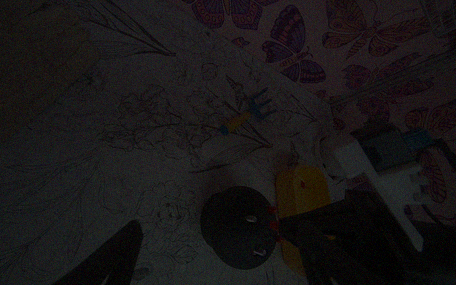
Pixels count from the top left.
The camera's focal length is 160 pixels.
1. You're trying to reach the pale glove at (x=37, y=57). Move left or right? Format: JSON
{"estimate": "left"}
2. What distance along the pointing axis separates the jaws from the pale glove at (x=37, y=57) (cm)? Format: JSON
{"estimate_cm": 18.5}
